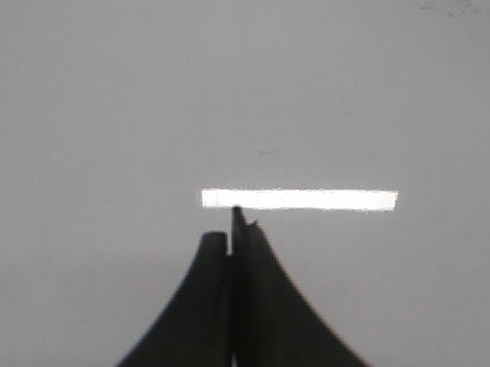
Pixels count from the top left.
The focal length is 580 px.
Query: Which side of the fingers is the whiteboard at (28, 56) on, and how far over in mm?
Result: Estimate: 124 mm to the left.
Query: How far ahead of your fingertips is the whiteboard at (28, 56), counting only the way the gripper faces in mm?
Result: Around 246 mm to go.
